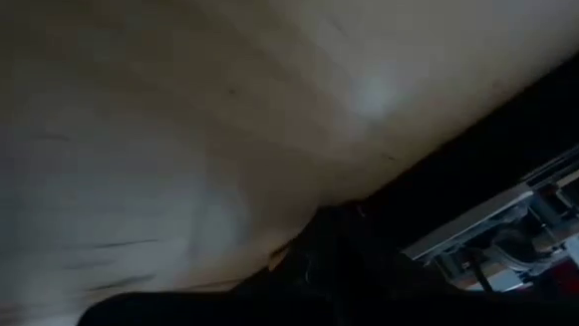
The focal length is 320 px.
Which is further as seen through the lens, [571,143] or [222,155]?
[571,143]

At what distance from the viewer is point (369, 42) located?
1.98 inches

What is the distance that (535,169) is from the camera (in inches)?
3.54

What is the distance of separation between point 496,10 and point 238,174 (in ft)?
0.187

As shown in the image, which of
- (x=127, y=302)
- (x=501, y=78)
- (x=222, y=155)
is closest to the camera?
(x=127, y=302)

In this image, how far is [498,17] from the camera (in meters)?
0.059

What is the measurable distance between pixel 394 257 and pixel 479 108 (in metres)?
0.055

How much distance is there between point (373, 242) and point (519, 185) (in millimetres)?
52

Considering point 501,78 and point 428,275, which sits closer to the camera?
point 428,275

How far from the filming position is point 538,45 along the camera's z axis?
74 mm

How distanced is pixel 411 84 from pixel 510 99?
2.04 inches

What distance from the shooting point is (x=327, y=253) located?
0.072 metres

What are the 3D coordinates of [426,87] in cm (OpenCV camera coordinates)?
(3.0, -1.6, 6.9)

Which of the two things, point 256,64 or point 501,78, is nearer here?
point 256,64

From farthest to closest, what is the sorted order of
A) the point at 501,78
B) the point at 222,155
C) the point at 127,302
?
the point at 501,78, the point at 222,155, the point at 127,302

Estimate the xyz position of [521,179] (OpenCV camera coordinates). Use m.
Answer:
(0.069, 0.005, 0.092)

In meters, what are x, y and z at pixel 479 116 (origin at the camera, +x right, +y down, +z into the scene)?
(0.058, -0.014, 0.096)

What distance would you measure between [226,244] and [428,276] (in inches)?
2.20

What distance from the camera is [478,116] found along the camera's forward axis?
0.096 metres

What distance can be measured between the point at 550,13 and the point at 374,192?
0.222 ft

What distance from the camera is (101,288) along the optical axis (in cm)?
8.3

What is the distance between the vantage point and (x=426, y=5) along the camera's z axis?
4.8cm

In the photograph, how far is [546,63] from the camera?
0.084m
